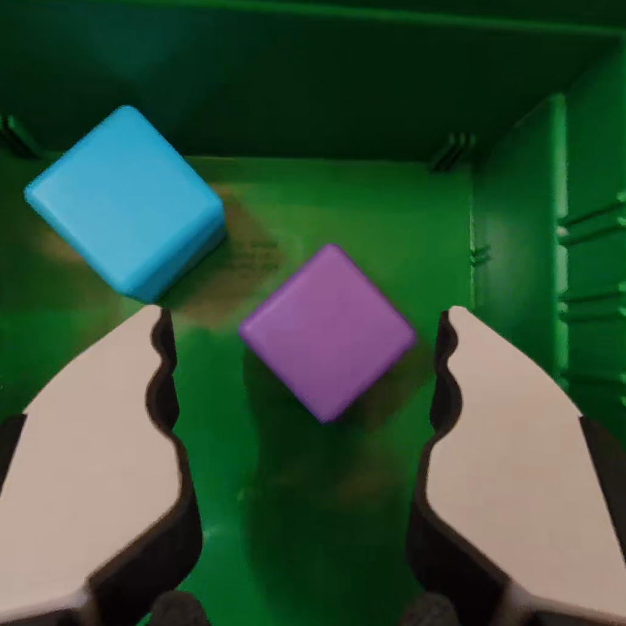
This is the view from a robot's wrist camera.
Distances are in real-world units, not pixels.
Pixel column 140, row 289 from pixel column 234, row 552, distance? Answer: 10.6 centimetres.
Length of the straight line joining pixel column 597, row 306 and pixel column 376, row 528? Answer: 11.5 centimetres.
Depth to pixel column 310, row 403, please. Answer: 14.7 centimetres.
how far is it pixel column 310, row 403 to pixel column 137, row 515 Answer: 8.2 centimetres.
In this image, which is closer: pixel column 140, row 289 or pixel column 234, row 552? Answer: Pixel column 140, row 289.
